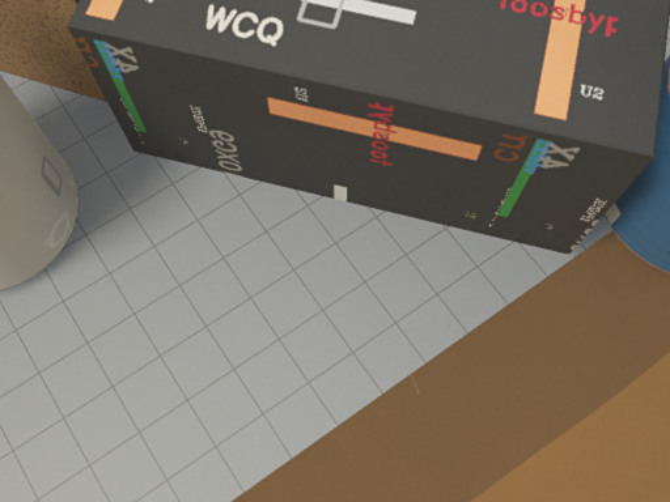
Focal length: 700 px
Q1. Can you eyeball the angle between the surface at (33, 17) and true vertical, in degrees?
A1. 0

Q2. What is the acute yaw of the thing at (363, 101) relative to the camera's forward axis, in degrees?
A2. 76

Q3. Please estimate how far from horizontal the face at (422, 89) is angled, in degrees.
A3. 0

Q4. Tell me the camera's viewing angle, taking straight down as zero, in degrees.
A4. 22

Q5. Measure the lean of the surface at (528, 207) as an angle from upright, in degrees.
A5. 0

